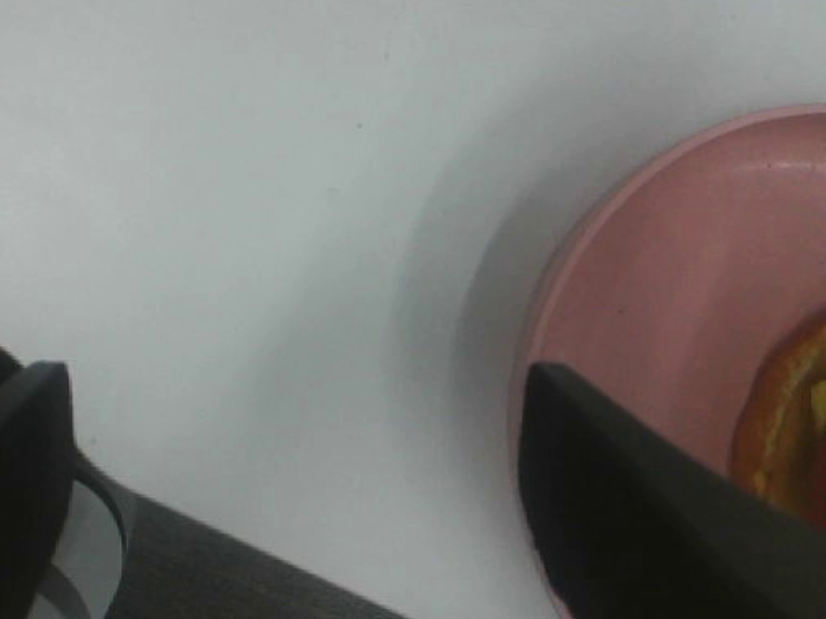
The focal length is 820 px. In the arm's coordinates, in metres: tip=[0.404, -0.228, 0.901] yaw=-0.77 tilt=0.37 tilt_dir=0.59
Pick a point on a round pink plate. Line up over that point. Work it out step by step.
Round pink plate: pixel (672, 286)
Where the gripper would land: (255, 299)
Error right in the image ≈ 0.139 m
Error up in the image ≈ 0.004 m
Image right, in the arm's axes = (cos(yaw), sin(yaw)) = (cos(-0.77), sin(-0.77)) = (0.718, -0.696)
Image up, in the arm's axes = (-sin(yaw), cos(yaw)) = (0.696, 0.718)
Move = error right × image right + error up × image up = 0.139 × (0.718, -0.696) + 0.004 × (0.696, 0.718) = (0.103, -0.094) m
Goal = tip + move = (0.404, -0.228) + (0.103, -0.094) = (0.507, -0.322) m
Distance to move = √(0.103² + (-0.094)²) = 0.139 m
Lined up before the move (within 0.02 m)? 0.139 ≥ 0.02, so no
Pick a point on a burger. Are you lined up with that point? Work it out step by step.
Burger: pixel (797, 417)
Where the gripper would land: (255, 299)
Error right in the image ≈ 0.161 m
Error up in the image ≈ -0.033 m
Image right, in the arm's axes = (cos(yaw), sin(yaw)) = (cos(-0.77), sin(-0.77)) = (0.718, -0.696)
Image up, in the arm's axes = (-sin(yaw), cos(yaw)) = (0.696, 0.718)
Move = error right × image right + error up × image up = 0.161 × (0.718, -0.696) + (-0.033) × (0.696, 0.718) = (0.093, -0.136) m
Goal = tip + move = (0.404, -0.228) + (0.093, -0.136) = (0.497, -0.364) m
Distance to move = √(0.093² + (-0.136)²) = 0.165 m
Lined up (within 0.02 m)? 0.165 ≥ 0.02, so no
